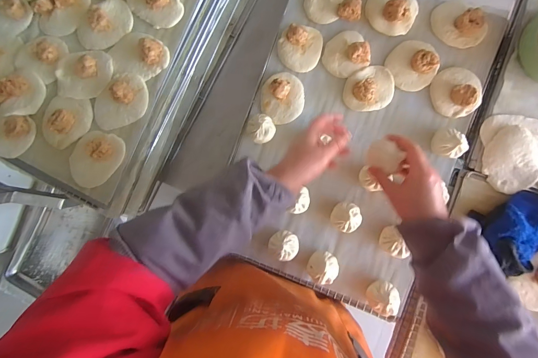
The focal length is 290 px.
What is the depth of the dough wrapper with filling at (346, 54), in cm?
54.6
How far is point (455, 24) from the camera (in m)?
0.514
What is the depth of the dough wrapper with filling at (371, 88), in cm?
54.9
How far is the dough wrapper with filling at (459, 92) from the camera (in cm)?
52.8
